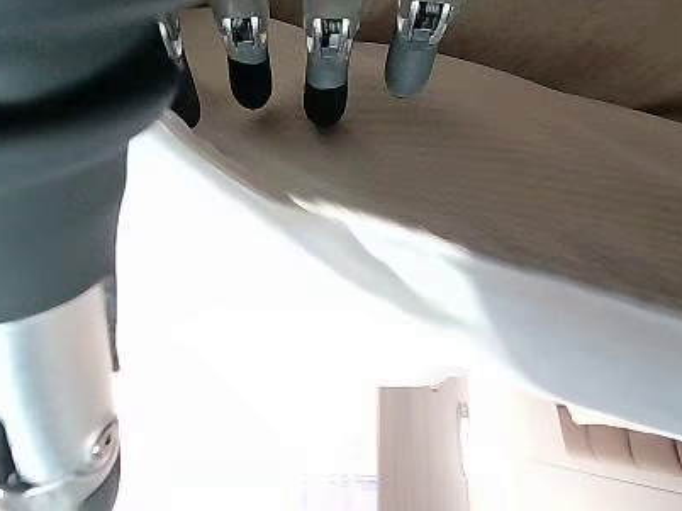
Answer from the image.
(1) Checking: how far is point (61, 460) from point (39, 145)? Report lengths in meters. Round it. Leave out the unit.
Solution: 0.07
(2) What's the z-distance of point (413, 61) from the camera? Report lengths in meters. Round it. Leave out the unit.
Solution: 0.15
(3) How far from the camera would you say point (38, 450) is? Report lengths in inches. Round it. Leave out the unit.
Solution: 4
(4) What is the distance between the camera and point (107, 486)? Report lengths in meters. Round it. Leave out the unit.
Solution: 0.11
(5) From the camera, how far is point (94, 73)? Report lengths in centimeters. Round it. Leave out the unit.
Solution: 6
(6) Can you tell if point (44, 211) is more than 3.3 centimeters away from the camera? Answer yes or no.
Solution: yes
